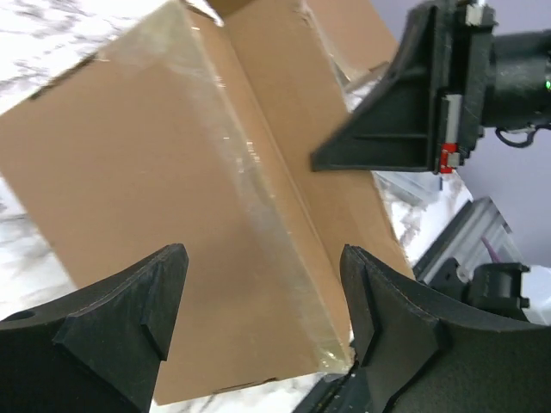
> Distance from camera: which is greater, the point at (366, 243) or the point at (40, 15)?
The point at (40, 15).
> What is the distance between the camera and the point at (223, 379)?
25.4cm.
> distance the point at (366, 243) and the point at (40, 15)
43.6cm.
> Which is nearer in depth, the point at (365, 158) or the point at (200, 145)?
The point at (200, 145).
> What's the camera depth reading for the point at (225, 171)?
20.1cm.
